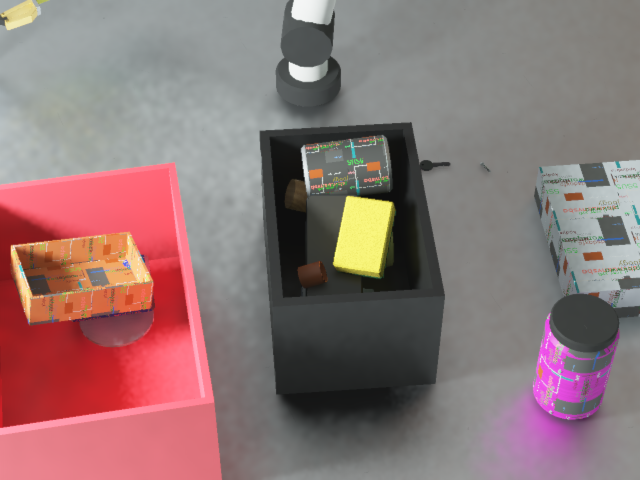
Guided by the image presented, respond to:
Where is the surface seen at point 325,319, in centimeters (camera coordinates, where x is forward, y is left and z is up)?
(153.9, -0.6, -9.3)

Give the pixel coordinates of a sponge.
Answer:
[364, 237]

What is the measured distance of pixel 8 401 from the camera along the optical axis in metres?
1.628

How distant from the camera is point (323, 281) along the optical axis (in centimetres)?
161.4

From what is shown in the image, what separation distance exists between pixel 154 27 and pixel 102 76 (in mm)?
141

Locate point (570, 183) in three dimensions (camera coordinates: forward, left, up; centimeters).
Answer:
(180.9, -34.4, 7.8)

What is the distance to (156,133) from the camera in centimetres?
196.4

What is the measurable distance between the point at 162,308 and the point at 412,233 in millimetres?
342

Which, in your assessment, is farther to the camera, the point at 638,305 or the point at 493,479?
the point at 638,305

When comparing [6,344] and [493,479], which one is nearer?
[493,479]

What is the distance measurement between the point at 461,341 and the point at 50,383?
0.524 metres

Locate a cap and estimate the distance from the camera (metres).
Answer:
[312, 274], 1.610 metres

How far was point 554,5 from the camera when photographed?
7.139 ft

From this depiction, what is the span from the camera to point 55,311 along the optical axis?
1566 mm

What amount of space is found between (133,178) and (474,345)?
1.591 ft

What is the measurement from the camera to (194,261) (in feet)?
5.872

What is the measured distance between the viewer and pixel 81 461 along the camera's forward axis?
1.456 meters

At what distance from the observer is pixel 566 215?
1767mm

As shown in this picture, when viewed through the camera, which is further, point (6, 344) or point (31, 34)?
point (31, 34)
